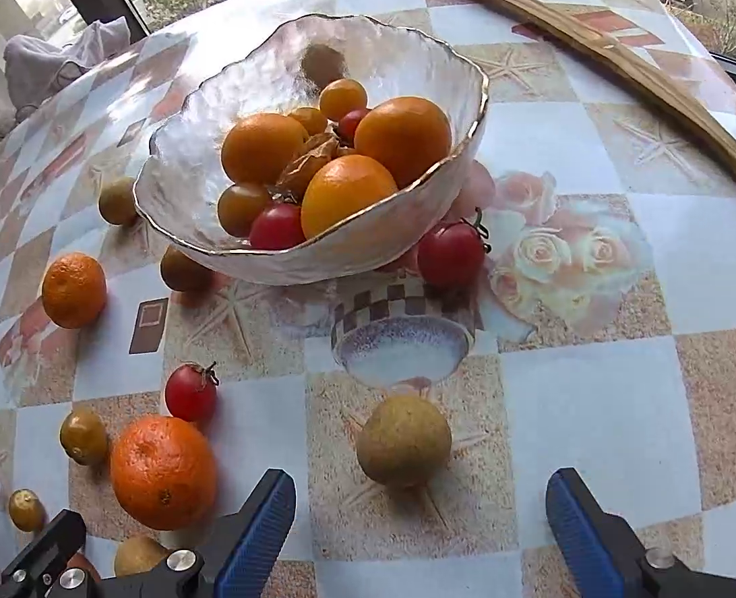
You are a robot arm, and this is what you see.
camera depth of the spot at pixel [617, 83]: 0.174 meters
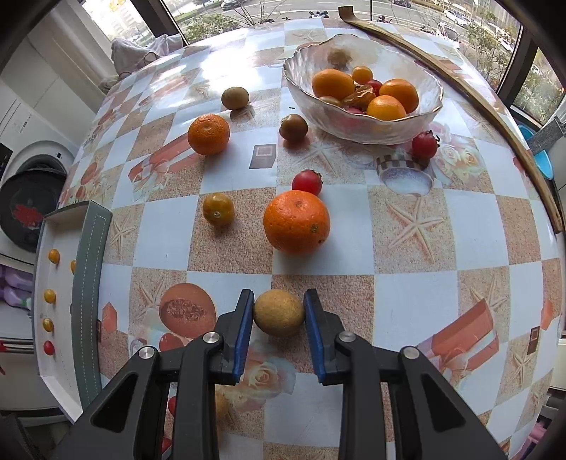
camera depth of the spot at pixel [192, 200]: 0.169 meters
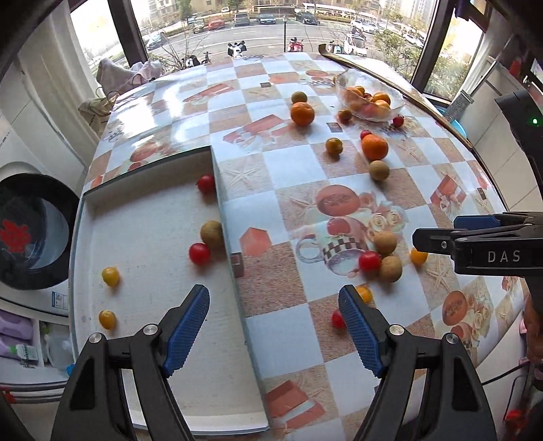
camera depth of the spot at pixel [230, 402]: 0.142 meters
